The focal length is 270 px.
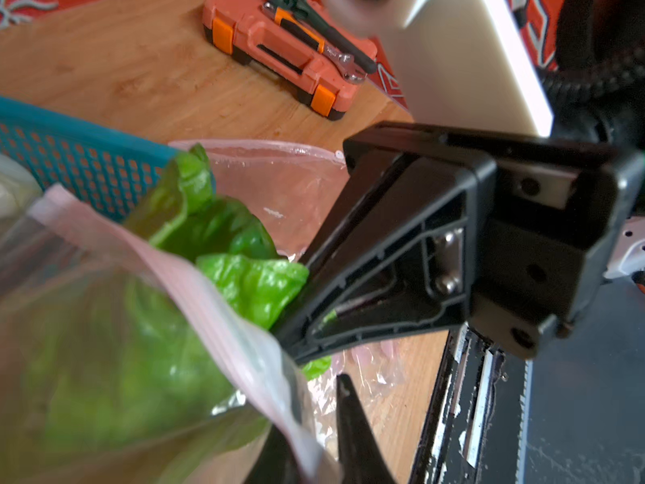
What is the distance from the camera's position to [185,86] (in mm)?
400

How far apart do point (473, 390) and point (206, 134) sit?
50.0 centimetres

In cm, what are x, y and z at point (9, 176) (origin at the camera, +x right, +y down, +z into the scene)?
(-25.7, -5.0, 21.8)

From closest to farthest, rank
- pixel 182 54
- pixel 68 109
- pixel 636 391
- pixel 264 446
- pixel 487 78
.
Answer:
pixel 264 446
pixel 487 78
pixel 68 109
pixel 182 54
pixel 636 391

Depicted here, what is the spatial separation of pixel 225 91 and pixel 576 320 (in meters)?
0.476

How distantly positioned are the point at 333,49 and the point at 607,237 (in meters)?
0.497

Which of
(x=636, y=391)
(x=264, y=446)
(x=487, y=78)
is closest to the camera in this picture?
(x=264, y=446)

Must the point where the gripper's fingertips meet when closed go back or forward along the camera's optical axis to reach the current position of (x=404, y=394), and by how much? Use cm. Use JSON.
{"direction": "forward", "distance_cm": 24.6}

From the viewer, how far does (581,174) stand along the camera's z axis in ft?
0.257

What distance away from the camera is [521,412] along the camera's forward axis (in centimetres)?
38.8

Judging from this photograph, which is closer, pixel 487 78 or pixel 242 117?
pixel 487 78

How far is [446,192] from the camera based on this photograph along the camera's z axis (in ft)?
0.276

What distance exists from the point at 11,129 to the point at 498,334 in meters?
0.359

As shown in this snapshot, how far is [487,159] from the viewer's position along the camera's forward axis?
8.6 cm

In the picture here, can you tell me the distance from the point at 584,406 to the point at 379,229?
57.1cm

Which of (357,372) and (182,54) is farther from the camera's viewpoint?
(182,54)

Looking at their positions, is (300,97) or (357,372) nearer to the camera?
(357,372)

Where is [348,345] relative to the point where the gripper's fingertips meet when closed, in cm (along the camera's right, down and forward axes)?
(1.1, -1.1, 0.8)

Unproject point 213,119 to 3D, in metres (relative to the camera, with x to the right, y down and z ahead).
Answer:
(-0.162, -0.169, 0.394)

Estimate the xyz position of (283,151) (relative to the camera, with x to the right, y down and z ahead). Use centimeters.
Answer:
(-5.9, -12.7, 40.2)

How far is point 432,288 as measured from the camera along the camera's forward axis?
4.22 inches

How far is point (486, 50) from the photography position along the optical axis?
8.2 centimetres

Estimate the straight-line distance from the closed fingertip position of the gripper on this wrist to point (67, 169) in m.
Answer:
0.299

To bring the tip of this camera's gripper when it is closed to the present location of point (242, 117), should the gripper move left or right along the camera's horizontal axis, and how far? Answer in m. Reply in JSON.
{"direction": "left", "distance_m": 0.124}

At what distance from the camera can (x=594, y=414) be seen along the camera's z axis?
43.2 cm

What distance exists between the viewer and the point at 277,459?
0.203 ft

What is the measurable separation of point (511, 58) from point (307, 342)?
107 millimetres
